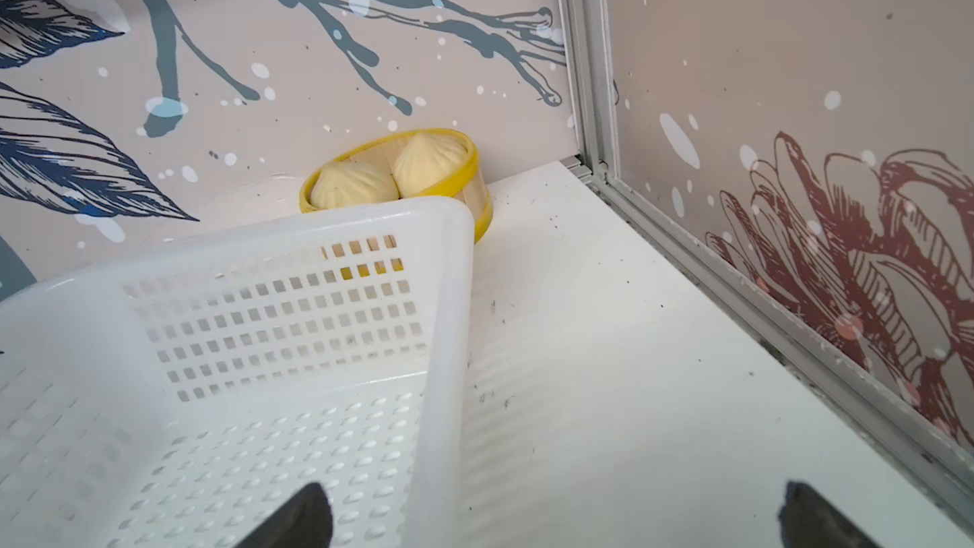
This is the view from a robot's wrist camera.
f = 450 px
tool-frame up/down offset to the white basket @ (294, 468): Down: 0.13 m
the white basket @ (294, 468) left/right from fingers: Left: 0.15 m
